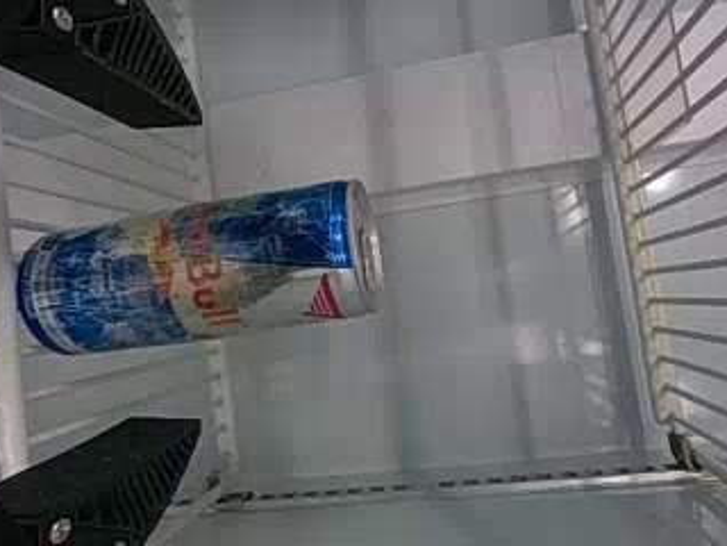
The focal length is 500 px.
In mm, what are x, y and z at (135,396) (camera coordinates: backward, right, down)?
(-378, -172, 94)

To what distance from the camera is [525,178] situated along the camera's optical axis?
0.32 meters

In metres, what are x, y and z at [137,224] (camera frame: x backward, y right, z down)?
(-0.189, -0.085, -0.018)

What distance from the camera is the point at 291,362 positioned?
1.144ft

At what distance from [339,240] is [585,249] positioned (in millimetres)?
217

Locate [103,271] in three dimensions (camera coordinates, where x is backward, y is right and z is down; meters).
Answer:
(-0.181, -0.094, 0.000)

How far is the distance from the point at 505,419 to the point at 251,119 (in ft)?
0.89

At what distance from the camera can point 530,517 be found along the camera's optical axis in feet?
0.81

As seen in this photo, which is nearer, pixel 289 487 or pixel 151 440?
pixel 151 440

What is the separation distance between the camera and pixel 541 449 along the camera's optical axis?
12.39 inches

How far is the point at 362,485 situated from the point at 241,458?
0.09 m

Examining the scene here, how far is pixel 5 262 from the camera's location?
0.606 feet

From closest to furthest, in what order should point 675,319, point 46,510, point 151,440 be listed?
point 46,510 < point 151,440 < point 675,319

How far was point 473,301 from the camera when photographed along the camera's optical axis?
1.088ft

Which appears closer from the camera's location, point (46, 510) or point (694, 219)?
point (46, 510)

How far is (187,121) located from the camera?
17.4 centimetres

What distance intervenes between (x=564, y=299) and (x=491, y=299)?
4.7cm

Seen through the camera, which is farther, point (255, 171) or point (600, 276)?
point (255, 171)

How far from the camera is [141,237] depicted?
182mm

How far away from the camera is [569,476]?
277 millimetres

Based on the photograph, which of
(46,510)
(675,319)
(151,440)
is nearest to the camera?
(46,510)

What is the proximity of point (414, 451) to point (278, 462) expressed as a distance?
0.311 ft

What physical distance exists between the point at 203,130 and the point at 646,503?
0.36 metres
